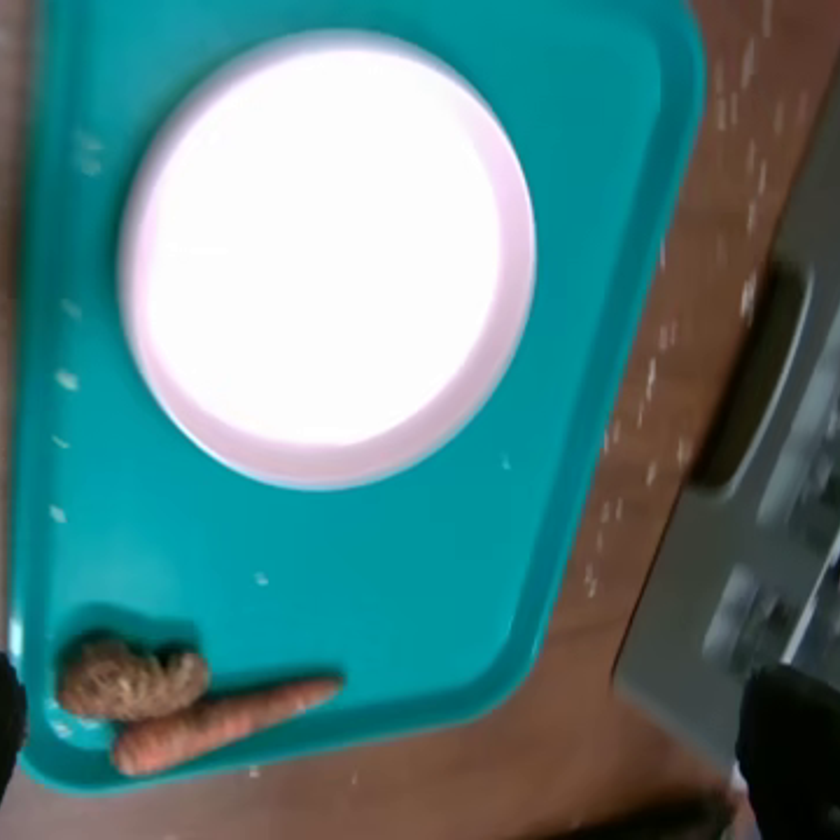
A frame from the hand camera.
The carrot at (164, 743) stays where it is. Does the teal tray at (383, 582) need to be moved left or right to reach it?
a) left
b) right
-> a) left
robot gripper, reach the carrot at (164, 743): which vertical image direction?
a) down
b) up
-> a) down
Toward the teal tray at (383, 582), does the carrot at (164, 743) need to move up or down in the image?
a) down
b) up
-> b) up
